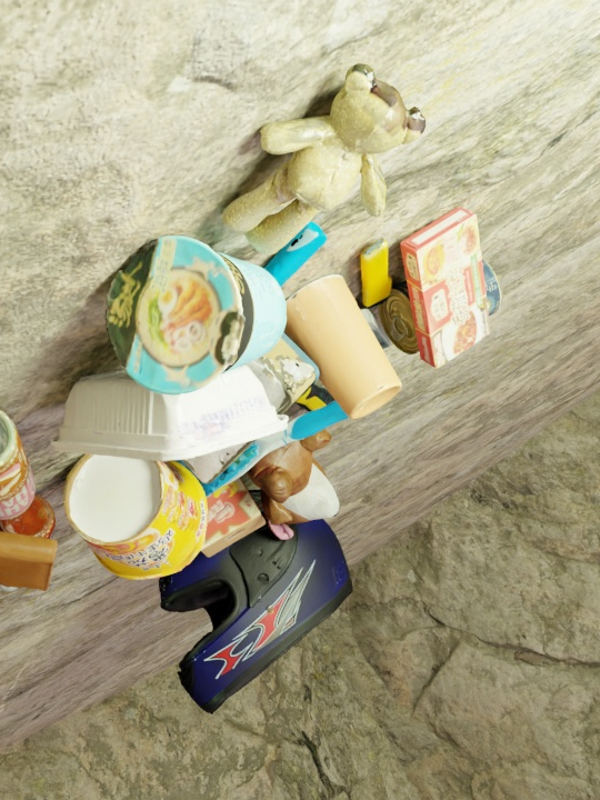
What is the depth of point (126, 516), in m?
1.003
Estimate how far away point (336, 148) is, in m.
0.660
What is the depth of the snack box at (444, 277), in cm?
100.9
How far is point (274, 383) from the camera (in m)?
0.950
